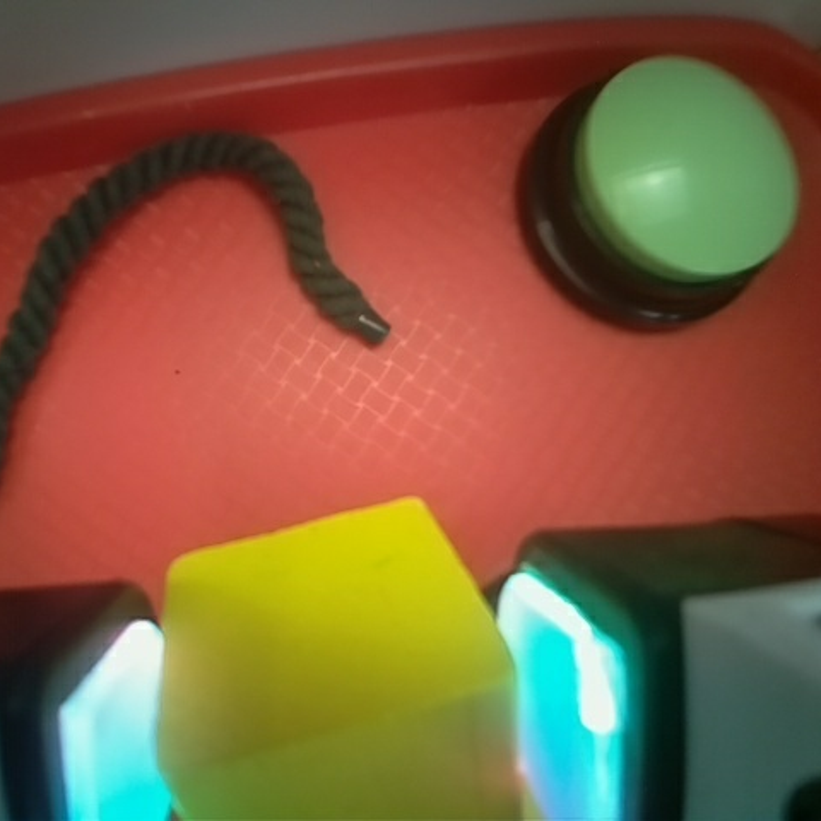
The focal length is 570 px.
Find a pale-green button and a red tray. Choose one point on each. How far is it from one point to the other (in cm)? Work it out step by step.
Pale-green button: pixel (688, 183), depth ≈ 15.6 cm
Red tray: pixel (197, 411), depth ≈ 18.1 cm
Difference in the image plane ≈ 16.0 cm
Depth difference = 18.1 − 15.6 = 2.5 cm
Straight-line distance = √(difference in the image plane² + depth difference²) = √(16.0² + 2.5²) = 16.2 cm
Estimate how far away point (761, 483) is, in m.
0.190
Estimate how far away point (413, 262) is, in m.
0.187
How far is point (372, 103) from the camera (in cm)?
18.3
